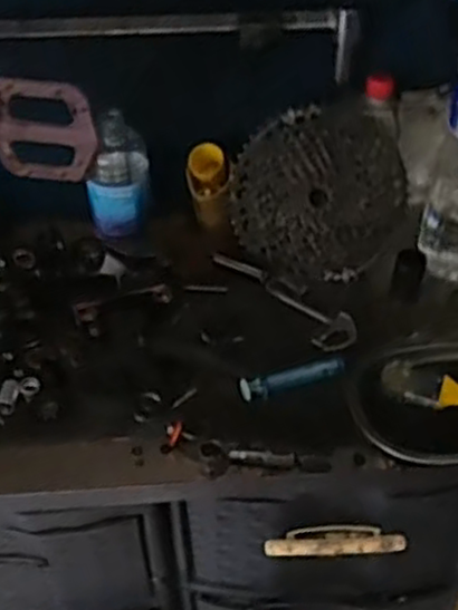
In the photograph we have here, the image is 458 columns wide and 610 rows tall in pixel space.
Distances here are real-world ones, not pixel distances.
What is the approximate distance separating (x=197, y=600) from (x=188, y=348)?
307 millimetres

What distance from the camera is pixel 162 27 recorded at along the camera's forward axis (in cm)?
89.1

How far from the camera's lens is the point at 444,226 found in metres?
0.988

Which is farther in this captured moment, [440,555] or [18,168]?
[440,555]

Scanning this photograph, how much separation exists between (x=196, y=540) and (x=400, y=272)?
0.375 meters

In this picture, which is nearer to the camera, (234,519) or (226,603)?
(234,519)

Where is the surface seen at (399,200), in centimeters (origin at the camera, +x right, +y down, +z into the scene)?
(19.1, -11.7, 95.8)

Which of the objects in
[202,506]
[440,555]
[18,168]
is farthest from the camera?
[440,555]

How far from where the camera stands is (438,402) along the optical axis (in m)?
0.825

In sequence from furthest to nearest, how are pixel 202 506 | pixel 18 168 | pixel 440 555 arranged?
1. pixel 440 555
2. pixel 202 506
3. pixel 18 168

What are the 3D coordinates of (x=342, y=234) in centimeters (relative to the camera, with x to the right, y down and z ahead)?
(12.6, -7.7, 94.3)

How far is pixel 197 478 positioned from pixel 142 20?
1.556 ft

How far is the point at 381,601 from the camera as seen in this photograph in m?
0.956

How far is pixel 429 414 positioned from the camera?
81.8cm

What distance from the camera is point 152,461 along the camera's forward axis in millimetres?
783

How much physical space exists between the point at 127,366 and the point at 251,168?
269 millimetres

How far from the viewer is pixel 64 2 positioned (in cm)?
85.7

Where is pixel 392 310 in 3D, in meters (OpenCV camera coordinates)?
(0.186, 0.007, 0.957)

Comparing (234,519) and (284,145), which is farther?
(284,145)

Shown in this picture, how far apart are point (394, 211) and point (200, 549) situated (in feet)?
1.435

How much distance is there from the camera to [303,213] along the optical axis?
934mm

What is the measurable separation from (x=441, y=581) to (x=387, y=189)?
45.4cm

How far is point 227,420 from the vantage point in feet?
2.640
